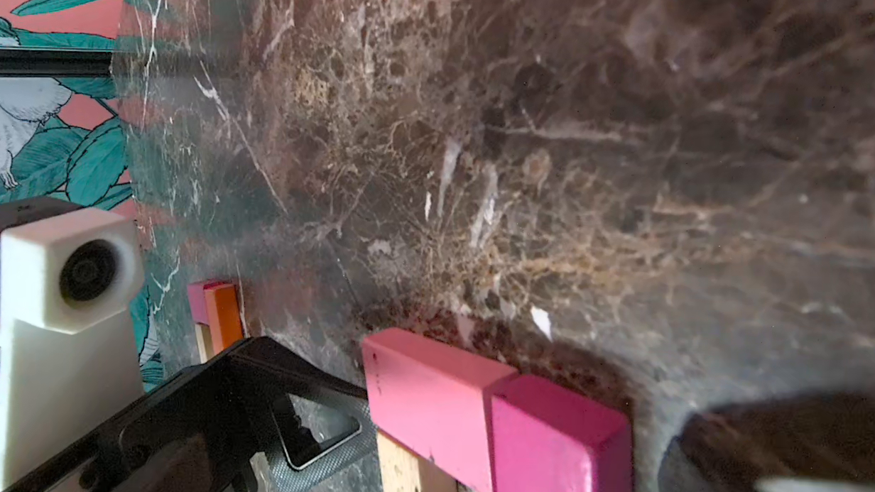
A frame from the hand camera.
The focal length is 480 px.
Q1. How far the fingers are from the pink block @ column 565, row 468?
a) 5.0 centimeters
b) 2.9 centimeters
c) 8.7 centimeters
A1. b

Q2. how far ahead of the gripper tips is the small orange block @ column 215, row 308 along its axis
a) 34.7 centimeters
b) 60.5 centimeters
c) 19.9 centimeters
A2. c

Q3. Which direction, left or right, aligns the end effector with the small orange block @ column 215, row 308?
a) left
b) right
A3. a

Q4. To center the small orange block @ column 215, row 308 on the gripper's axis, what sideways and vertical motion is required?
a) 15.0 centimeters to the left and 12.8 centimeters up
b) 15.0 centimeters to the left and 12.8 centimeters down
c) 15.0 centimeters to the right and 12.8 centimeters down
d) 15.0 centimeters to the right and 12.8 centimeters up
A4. b

